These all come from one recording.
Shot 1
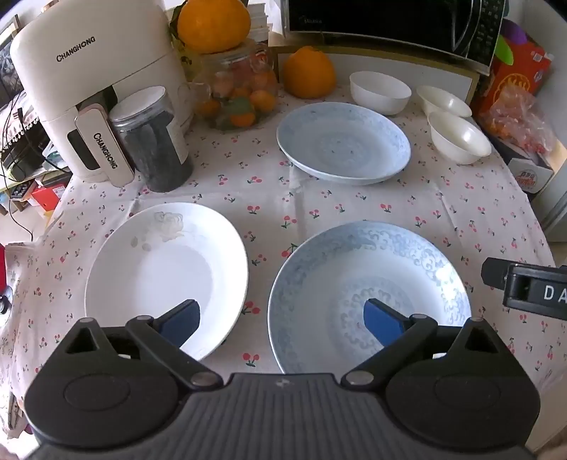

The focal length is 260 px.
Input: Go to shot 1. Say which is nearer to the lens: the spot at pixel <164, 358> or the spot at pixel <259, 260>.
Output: the spot at pixel <164, 358>
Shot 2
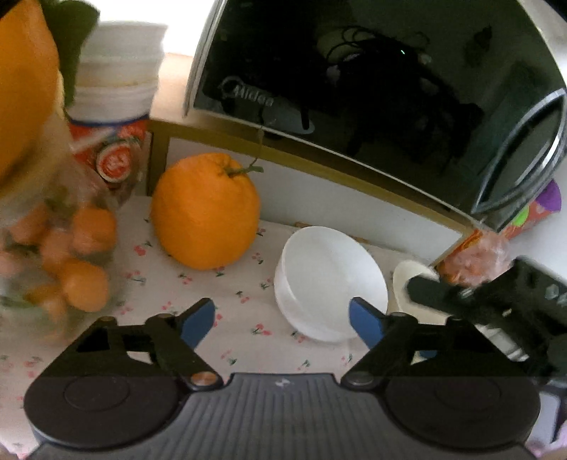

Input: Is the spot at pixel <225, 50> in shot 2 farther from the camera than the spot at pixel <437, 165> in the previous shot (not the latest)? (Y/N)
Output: N
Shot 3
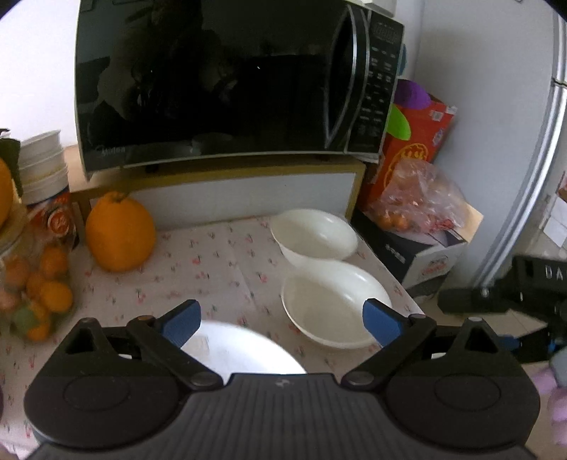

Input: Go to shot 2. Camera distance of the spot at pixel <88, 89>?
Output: approx. 11.4 centimetres
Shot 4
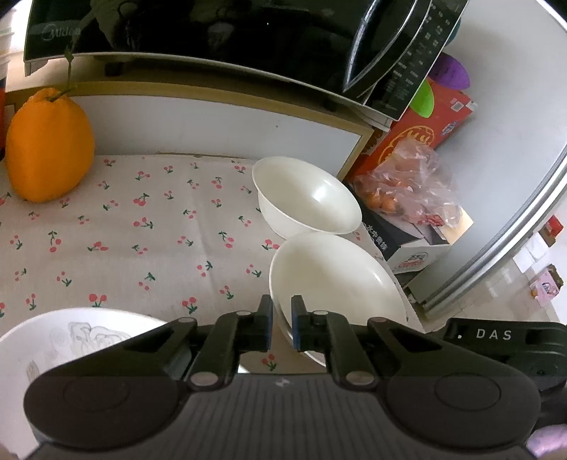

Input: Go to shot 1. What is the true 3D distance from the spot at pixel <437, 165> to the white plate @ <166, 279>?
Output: approx. 38.0 centimetres
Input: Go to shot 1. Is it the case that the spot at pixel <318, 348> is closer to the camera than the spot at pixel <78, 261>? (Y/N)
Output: Y
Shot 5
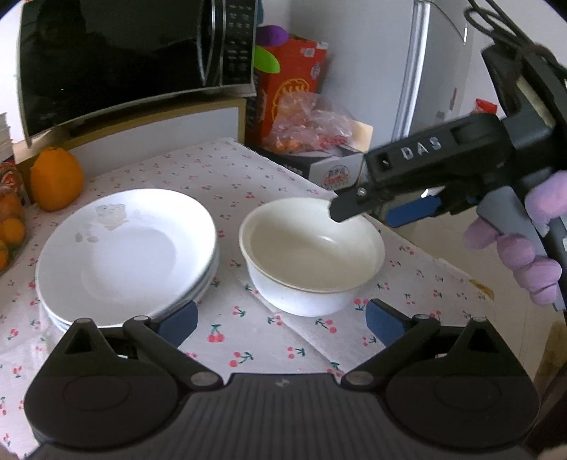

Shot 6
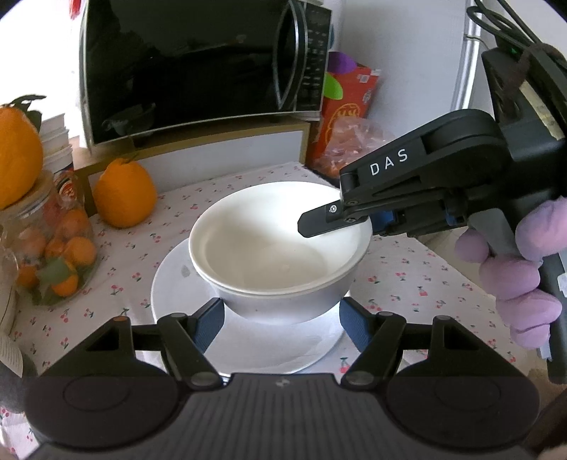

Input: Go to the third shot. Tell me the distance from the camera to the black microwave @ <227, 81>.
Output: approx. 26.3 centimetres
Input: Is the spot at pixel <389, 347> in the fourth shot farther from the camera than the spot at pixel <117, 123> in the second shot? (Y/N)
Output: N
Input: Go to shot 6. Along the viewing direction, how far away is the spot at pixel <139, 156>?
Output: approx. 37.4 centimetres
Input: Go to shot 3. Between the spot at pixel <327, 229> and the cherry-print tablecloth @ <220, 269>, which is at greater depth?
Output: the spot at pixel <327, 229>
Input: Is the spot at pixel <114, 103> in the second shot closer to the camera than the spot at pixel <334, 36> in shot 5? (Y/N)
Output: Y
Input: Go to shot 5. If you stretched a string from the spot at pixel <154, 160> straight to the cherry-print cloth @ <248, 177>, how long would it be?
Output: approx. 19.1 centimetres
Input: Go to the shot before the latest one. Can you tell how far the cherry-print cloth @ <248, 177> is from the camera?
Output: approx. 39.5 centimetres
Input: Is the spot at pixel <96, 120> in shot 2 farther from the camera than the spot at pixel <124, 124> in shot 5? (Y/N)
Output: N
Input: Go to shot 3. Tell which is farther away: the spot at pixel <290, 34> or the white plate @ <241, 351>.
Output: the spot at pixel <290, 34>
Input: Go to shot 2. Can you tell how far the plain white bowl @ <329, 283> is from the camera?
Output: approx. 25.1 centimetres
